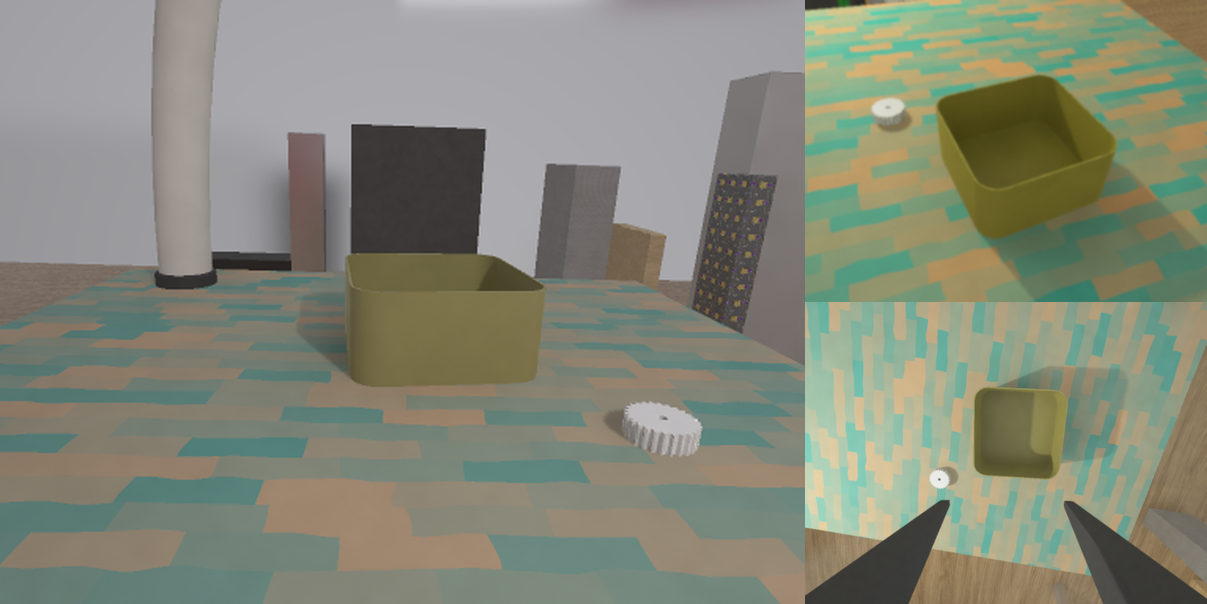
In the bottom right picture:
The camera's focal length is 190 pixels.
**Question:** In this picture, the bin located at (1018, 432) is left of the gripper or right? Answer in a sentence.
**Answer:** In this image, the bin located at (1018, 432) sits on the gripper's right.

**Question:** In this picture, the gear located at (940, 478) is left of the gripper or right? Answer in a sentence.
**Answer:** In this image, the gear located at (940, 478) sits on the gripper's left.

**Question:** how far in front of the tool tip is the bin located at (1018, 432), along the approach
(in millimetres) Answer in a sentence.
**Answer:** Projected onto the approach axis, the distance from the fingertips to the bin located at (1018, 432) comes to 352 millimetres.

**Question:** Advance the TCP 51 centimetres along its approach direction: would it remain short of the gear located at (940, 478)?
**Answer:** No.

